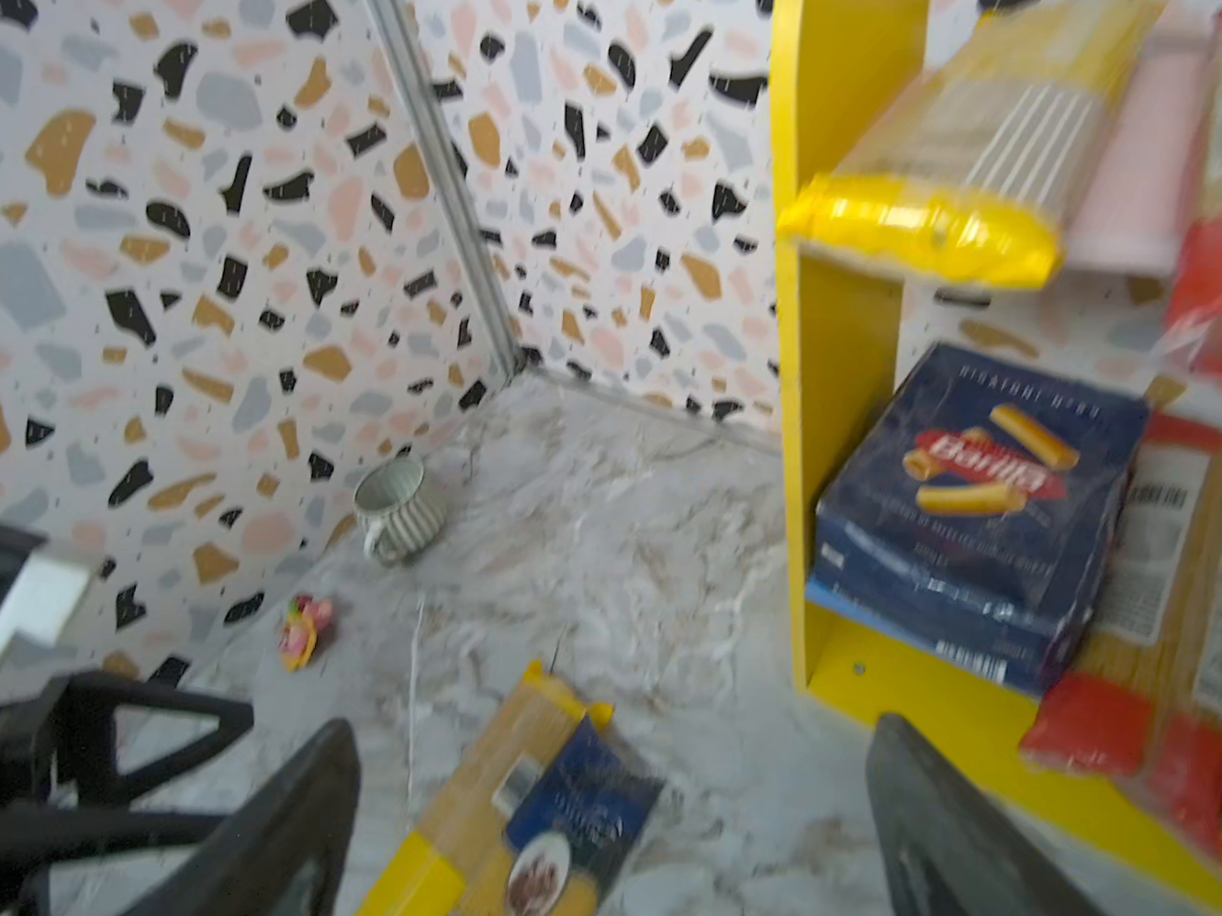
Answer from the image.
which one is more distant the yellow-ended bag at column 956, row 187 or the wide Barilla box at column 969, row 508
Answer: The wide Barilla box.
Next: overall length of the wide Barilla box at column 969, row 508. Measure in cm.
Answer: 20.8 cm.
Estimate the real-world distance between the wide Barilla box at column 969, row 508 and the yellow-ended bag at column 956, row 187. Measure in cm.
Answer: 23.6 cm.
